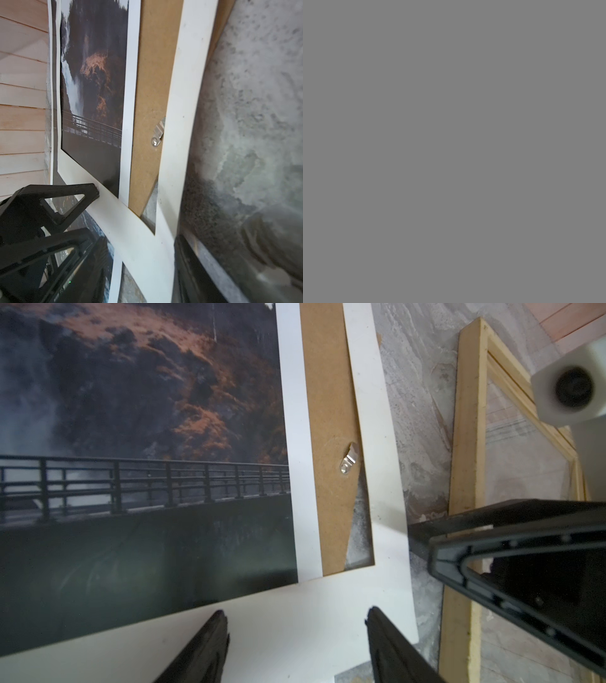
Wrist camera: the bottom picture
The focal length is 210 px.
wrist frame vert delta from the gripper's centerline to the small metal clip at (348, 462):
Up by 4.3cm.
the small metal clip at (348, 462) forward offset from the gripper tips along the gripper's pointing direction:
7.8cm.
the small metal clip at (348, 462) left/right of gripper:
Right.
